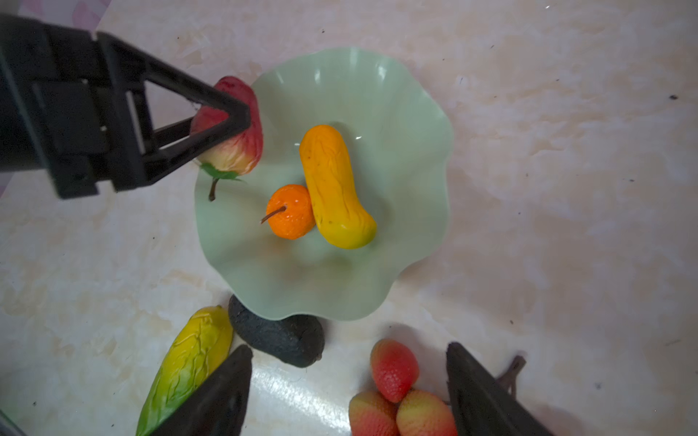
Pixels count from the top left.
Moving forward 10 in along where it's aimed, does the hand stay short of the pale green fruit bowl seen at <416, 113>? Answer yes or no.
no
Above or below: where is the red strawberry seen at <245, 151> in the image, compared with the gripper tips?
In the image, the red strawberry seen at <245, 151> is above the gripper tips.
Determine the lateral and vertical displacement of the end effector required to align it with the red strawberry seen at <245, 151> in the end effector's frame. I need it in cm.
Move 7.3 cm left and 4.7 cm up.
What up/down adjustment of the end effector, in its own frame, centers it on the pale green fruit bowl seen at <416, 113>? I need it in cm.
It's 6.9 cm up.
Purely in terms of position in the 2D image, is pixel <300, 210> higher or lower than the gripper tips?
In the 2D image, pixel <300, 210> appears higher than the gripper tips.
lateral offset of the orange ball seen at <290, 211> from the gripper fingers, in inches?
From here, 1.9 in left.
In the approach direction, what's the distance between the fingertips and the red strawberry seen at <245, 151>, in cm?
It's 12.4 cm.
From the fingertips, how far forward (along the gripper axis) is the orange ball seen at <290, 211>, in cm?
About 13.8 cm, forward only.
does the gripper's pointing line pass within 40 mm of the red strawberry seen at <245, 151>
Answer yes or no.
no
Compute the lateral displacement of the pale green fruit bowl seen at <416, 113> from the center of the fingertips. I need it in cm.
5.9 cm right, approximately.
